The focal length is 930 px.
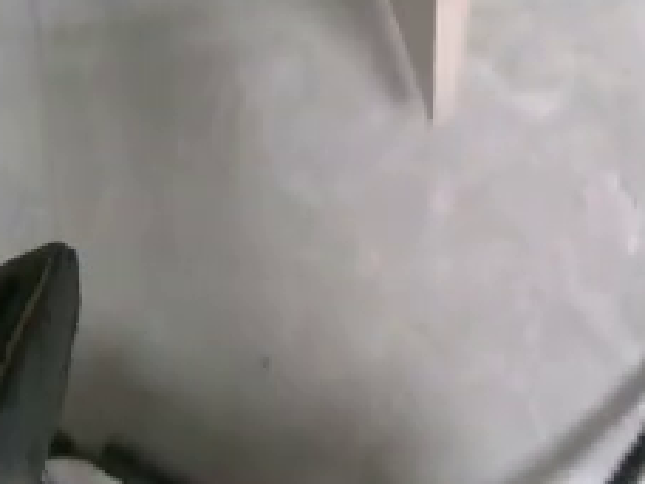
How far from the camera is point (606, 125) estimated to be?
0.799 metres

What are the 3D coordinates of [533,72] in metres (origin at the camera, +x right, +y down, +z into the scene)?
(0.182, -0.146, 0.810)

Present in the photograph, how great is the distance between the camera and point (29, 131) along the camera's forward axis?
2.788ft

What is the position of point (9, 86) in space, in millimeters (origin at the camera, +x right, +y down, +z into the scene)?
(-278, -138, 856)

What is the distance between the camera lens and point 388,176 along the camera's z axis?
0.813 meters

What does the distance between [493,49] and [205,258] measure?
12.17 inches

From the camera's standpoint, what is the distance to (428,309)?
802mm

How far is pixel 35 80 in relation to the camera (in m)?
0.853

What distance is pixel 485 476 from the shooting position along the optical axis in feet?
2.588

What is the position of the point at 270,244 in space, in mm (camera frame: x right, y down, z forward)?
(-45, 3, 819)

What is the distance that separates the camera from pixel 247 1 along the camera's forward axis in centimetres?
83.8

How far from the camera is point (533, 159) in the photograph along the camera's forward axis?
80.2 centimetres

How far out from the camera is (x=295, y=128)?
0.825 metres

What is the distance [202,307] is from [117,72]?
22.1cm

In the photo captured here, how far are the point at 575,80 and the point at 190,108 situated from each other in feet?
1.099

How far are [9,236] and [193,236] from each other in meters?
0.164
